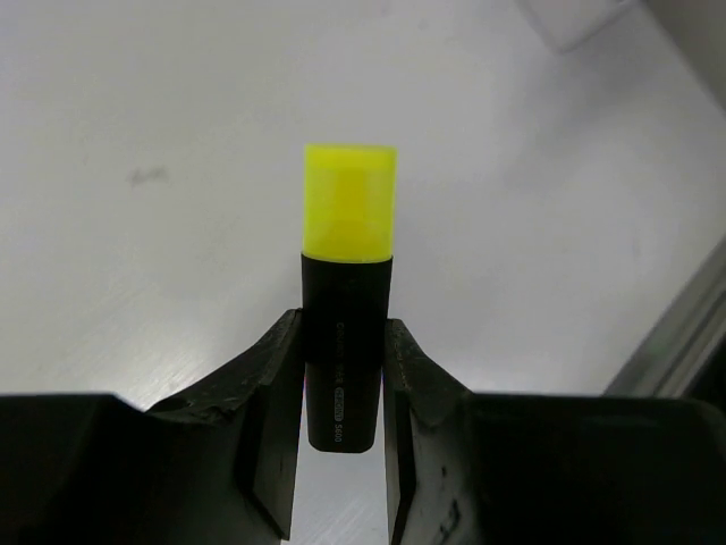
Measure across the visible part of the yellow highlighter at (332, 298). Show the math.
Physical size ≈ 2.6 cm
Edge pixels: (303, 297), (388, 300)
Size in pixels = sqrt((388 - 303)^2 + (300 - 297)^2) = 85 px
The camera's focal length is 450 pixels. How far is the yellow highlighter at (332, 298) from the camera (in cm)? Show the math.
Distance = focal length * physical size / size in pixels = 450 * 2.6 / 85 = 13.8 cm
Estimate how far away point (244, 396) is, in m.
0.079
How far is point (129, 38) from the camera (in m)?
0.332
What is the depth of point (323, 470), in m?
0.322
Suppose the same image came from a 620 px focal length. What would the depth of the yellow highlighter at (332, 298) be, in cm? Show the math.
Distance = focal length * physical size / size in pixels = 620 * 2.6 / 85 = 19.0 cm
